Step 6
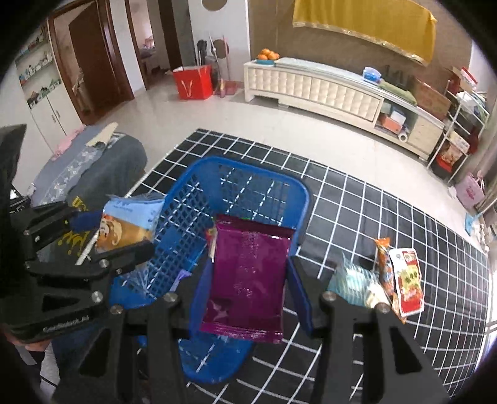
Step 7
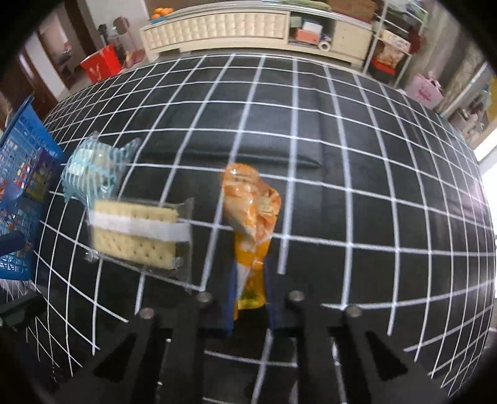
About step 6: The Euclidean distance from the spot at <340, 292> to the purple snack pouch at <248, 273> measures 20 centimetres.
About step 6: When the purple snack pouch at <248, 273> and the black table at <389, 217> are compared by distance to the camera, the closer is the purple snack pouch.
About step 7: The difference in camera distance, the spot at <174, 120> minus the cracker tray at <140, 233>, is 7 centimetres.
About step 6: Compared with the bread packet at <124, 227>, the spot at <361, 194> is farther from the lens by 24 centimetres.
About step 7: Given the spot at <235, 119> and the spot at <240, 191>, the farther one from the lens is the spot at <235, 119>.
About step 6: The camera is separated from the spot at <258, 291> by 10 centimetres.
